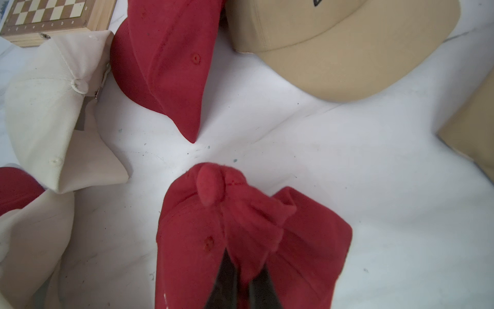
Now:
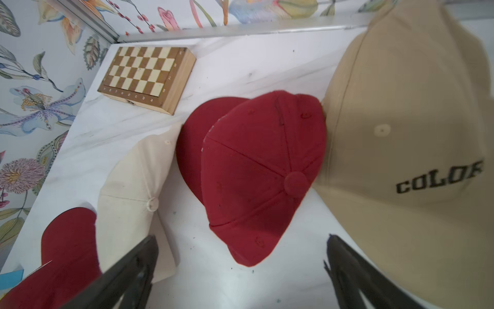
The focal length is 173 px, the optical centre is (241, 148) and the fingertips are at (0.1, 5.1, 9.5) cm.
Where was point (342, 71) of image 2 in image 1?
out of view
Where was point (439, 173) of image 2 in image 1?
out of view
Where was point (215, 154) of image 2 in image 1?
out of view
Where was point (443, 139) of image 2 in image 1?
out of view
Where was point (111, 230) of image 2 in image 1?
[27, 116]
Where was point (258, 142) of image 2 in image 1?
out of view
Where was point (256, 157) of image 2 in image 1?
out of view
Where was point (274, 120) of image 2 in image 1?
out of view
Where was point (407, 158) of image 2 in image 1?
out of view
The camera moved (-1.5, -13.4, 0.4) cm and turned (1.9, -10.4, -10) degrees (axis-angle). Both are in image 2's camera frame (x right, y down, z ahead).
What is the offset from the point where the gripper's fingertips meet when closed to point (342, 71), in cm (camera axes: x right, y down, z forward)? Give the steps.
Same point in image 1: out of view, so can't triangulate
Estimated depth ≈ 12.4 cm
Right of the camera ≈ 7.3 cm
Down from the camera ≈ -5.1 cm
Offset = (right, down, depth) - fingertips = (7.3, -5.1, 12.4) - (0.1, 5.1, 9.5) = (7.2, -10.2, 2.9) cm
If I closed now, would that point be between the fingertips? no
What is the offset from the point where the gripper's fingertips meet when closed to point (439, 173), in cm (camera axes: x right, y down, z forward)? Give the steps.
Same point in image 1: out of view, so can't triangulate
Estimated depth ≈ 11.3 cm
Right of the camera = (x - centre x) * depth / focal length = (439 - 241) * 11.3 / 173 = 12.9 cm
Down from the camera = (y - centre y) * depth / focal length = (173 - 148) * 11.3 / 173 = 1.6 cm
Offset = (right, down, depth) - fingertips = (12.9, 1.6, 11.3) - (0.1, 5.1, 9.5) = (12.8, -3.5, 1.8) cm
If I closed now, would that point be between the fingertips? no
